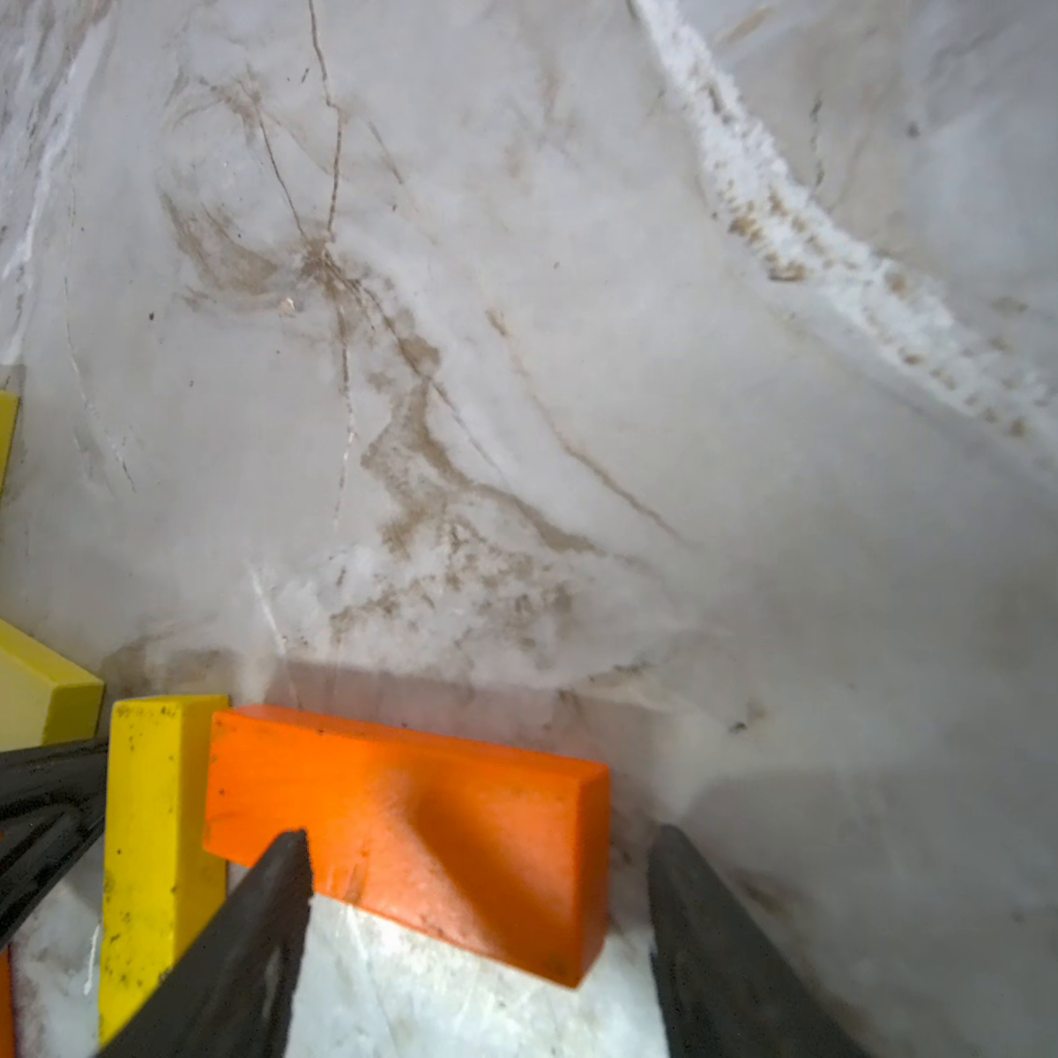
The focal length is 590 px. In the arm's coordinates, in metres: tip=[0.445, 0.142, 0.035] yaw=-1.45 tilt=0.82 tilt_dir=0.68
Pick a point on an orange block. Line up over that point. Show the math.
Orange block: at (406, 825)
Where the gripper would land: (490, 859)
Offset right in the image ≈ -0.017 m
Offset up in the image ≈ 0.003 m
Image right, in the arm's axes = (cos(yaw), sin(yaw)) = (cos(-1.45), sin(-1.45)) = (0.121, -0.993)
Image up, in the arm's axes = (-sin(yaw), cos(yaw)) = (0.993, 0.121)
Move = offset right × image right + offset up × image up = -0.017 × (0.121, -0.993) + 0.003 × (0.993, 0.121) = (0.001, 0.017) m
New position = tip + move = (0.445, 0.142) + (0.001, 0.017) = (0.446, 0.159) m
Length of the move = √(0.001² + 0.017²) = 0.017 m
Already lined up (within 0.02 m)? 0.017 < 0.02, so yes
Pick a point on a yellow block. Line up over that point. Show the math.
Yellow block: at (158, 843)
Where the gripper would land: (490, 859)
Offset right in the image ≈ -0.089 m
Offset up in the image ≈ -0.009 m (as if seen from straight overhead; perspective puts the point's pixel above the landing spot)
Image right, in the arm's axes = (cos(yaw), sin(yaw)) = (cos(-1.45), sin(-1.45)) = (0.121, -0.993)
Image up, in the arm's axes = (-sin(yaw), cos(yaw)) = (0.993, 0.121)
Move = offset right × image right + offset up × image up = -0.089 × (0.121, -0.993) + (-0.009) × (0.993, 0.121) = (-0.020, 0.087) m
New position = tip + move = (0.445, 0.142) + (-0.020, 0.087) = (0.425, 0.229) m
Length of the move = √((-0.020)² + 0.087²) = 0.089 m
Already lined up (within 0.02 m)? 0.089 ≥ 0.02, so no
